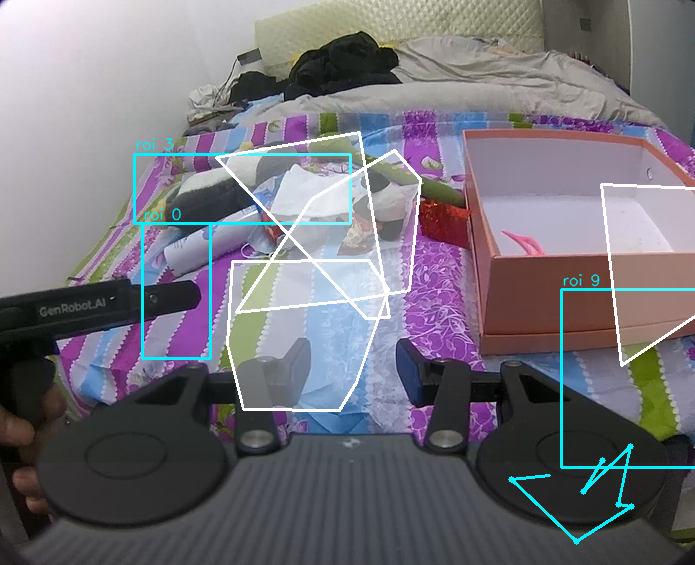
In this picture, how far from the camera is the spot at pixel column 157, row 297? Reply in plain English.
That's 15.5 cm.
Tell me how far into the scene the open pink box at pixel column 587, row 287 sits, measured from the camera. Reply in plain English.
21.4 cm, roughly.
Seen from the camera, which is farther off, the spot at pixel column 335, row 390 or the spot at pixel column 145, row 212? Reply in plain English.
The spot at pixel column 145, row 212, by depth.
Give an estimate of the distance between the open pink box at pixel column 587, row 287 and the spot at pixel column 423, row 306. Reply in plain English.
My estimate is 17.9 cm.
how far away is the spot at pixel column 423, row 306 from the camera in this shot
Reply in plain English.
That's 34.9 cm.
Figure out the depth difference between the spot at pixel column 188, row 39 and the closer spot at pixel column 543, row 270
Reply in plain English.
Depth difference is 133.2 cm.
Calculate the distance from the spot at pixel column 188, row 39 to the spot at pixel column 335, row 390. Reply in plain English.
Somewhere around 235.4 cm.
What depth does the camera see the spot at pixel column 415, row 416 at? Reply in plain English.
About 26.6 cm from the camera.
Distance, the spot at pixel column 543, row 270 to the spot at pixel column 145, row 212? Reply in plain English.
Somewhere around 96.4 cm.
